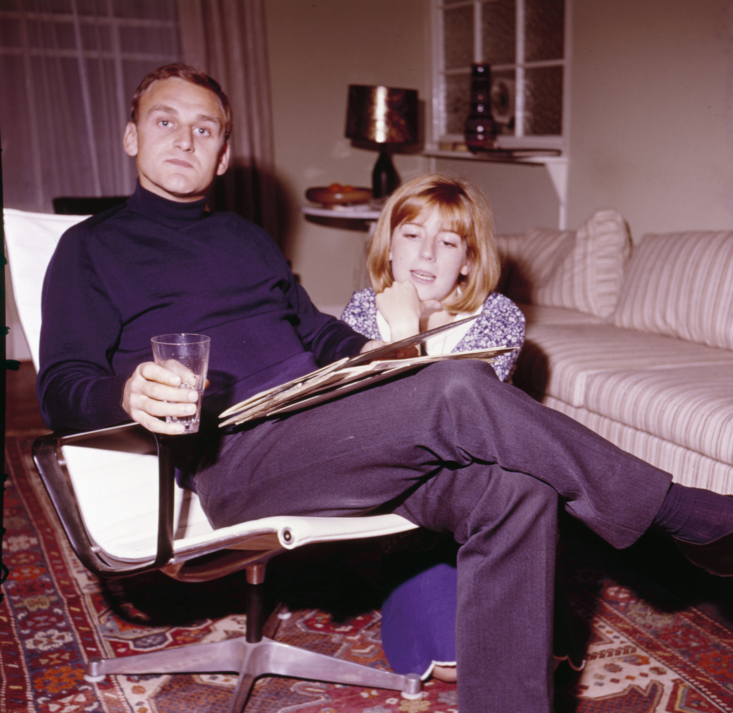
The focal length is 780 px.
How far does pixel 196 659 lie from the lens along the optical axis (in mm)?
1448

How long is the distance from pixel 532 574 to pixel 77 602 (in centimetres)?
117

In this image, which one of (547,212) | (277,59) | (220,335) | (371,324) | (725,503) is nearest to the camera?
(725,503)

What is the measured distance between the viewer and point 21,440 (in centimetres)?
288

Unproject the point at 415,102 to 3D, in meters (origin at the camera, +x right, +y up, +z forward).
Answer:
(0.26, 1.35, 4.12)

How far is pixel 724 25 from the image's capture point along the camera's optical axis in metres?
2.85

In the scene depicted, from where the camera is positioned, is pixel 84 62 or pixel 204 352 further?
pixel 84 62

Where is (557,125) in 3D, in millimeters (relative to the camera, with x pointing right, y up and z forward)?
(966, 1170, 3932)

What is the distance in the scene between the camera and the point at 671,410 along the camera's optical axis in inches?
78.6

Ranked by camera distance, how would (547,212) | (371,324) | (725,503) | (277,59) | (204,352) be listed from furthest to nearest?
(277,59) > (547,212) > (371,324) > (725,503) > (204,352)

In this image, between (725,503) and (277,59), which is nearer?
(725,503)

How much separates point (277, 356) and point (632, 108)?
2.50 m

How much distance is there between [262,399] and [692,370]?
1537mm

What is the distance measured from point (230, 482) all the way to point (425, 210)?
786 mm

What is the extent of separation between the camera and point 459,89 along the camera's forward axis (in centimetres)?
472

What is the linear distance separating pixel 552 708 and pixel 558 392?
1.46m

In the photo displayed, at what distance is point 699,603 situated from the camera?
5.70ft

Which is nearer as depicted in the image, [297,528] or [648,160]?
[297,528]

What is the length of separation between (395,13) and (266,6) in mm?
824

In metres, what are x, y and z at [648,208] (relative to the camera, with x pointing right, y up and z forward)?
(1.20, 0.63, 3.29)

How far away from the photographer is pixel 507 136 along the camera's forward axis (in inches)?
167

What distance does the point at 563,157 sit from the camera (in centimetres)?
371

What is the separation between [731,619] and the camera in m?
1.66
